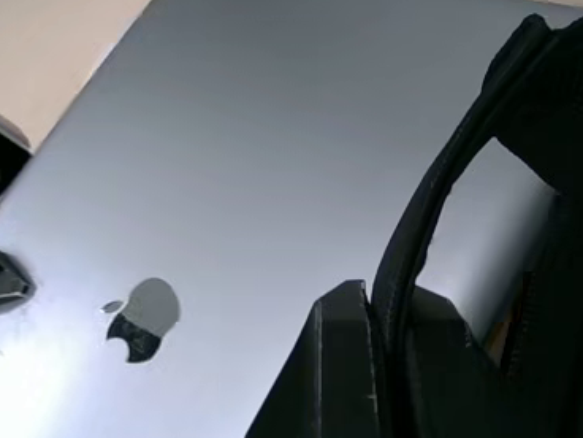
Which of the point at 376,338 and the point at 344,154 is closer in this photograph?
the point at 376,338

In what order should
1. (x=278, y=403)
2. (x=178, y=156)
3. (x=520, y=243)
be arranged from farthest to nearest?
1. (x=178, y=156)
2. (x=520, y=243)
3. (x=278, y=403)

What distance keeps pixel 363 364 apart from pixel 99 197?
0.213 meters

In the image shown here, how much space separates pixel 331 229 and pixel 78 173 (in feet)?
0.420

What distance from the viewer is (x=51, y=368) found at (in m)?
0.228

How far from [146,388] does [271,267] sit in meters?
0.057

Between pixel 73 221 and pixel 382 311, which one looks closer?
pixel 382 311

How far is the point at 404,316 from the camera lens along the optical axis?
7.6cm

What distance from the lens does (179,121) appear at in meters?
0.264

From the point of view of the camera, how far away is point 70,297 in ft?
0.791

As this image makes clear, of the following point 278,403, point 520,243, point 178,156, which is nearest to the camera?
point 278,403

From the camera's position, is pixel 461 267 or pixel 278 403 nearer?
pixel 278 403

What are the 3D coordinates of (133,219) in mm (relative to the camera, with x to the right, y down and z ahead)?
(-62, 1, 247)

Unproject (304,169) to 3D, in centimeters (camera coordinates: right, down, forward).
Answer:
(0.5, -1.7, 22.4)

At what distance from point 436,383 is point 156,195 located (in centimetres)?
19.7

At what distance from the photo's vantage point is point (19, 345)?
24.1 centimetres

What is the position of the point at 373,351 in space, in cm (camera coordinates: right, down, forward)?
(0.9, 1.5, 7.1)

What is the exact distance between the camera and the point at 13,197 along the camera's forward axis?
285 mm

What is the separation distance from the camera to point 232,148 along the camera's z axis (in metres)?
0.243

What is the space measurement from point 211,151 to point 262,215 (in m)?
0.042

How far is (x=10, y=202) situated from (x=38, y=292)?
0.057m

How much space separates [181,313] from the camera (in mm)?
214

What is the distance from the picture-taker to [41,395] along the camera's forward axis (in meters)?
0.224
